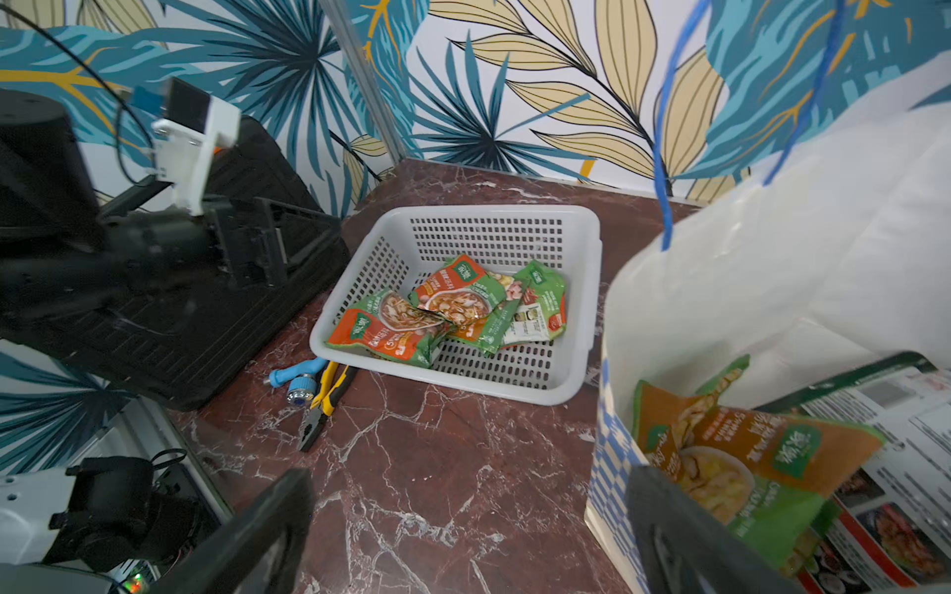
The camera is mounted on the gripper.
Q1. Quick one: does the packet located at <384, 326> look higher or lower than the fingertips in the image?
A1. higher

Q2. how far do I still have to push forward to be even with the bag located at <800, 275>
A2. 18.9 centimeters

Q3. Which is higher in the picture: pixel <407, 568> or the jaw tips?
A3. the jaw tips

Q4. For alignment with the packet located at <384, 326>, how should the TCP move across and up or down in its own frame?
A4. 11.7 centimeters to the left, then 15.7 centimeters down

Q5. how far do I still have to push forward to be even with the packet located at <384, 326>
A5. 32.9 centimeters

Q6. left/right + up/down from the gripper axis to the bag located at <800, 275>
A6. 27.1 centimeters to the right, then 2.2 centimeters down

